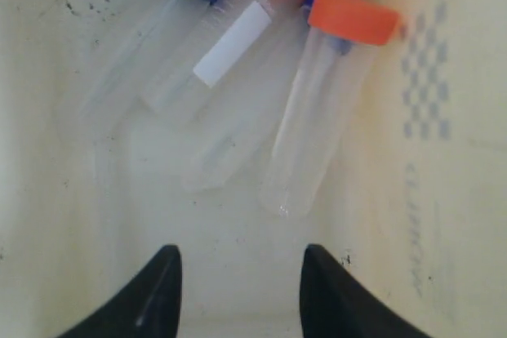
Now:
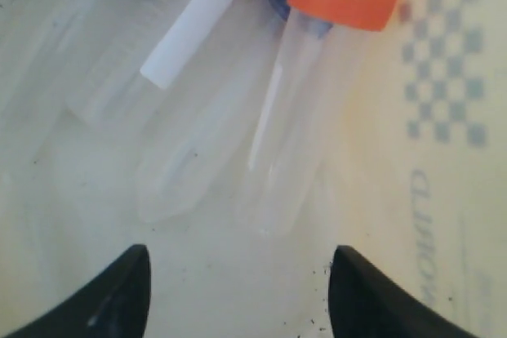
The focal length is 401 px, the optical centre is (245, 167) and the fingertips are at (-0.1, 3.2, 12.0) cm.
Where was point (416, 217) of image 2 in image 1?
[409, 206]
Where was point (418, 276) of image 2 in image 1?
[409, 260]
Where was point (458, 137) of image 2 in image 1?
[434, 132]
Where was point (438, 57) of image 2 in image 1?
[422, 67]
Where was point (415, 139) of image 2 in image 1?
[409, 137]
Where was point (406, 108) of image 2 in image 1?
[404, 111]
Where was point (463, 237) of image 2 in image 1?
[437, 221]
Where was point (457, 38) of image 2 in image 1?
[433, 51]
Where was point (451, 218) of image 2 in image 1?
[430, 204]
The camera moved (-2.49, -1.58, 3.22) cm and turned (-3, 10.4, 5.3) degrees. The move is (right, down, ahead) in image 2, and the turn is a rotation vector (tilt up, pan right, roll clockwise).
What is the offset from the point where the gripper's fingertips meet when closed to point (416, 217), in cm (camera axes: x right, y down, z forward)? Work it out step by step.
In image 1: (409, 206)
Lens distortion: small
Without the rotation = (409, 206) rotated by (3, -10.4, -5.3) degrees = (331, 172)
Disparity in x = 331 - 416 = -85 px
Pixels from centre = 331 - 245 = 86 px
Depth = (focal length × move right - pixels from centre × move ahead) / disparity = (401 × (-2.49) - 86 × 3.22) / (-85) = (-998.49 - 276.92) / (-85) = -1275.41 / (-85) = 15.0 cm
Right of the camera = (x - centre x) × depth / focal length = (416 - 245) × 15.0 / 401 = 6.4 cm
Down from the camera = (y - centre y) × depth / focal length = (217 - 167) × 15.0 / 401 = 1.9 cm
From the fingertips = (right, down, depth) - fingertips = (6.4, 1.9, 15.0) - (-0.1, 3.2, 12.0) = (6.5, -1.3, 3.0) cm
Between the fingers? no
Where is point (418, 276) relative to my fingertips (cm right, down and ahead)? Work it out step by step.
In image 1: (409, 260)
Lens distortion: small
Without the rotation = (409, 260) rotated by (3, -10.4, -5.3) degrees = (334, 222)
Disparity in x = 334 - 418 = -84 px
Pixels from centre = 334 - 245 = 89 px
Depth = (focal length × move right - pixels from centre × move ahead) / disparity = (401 × (-2.49) - 89 × 3.22) / (-84) = (-998.49 - 286.58) / (-84) = -1285.07 / (-84) = 15.3 cm
Right of the camera = (x - centre x) × depth / focal length = (418 - 245) × 15.3 / 401 = 6.6 cm
Down from the camera = (y - centre y) × depth / focal length = (276 - 167) × 15.3 / 401 = 4.2 cm
From the fingertips = (right, down, depth) - fingertips = (6.6, 4.2, 15.3) - (-0.1, 3.2, 12.0) = (6.7, 1.0, 3.3) cm
Between the fingers? no
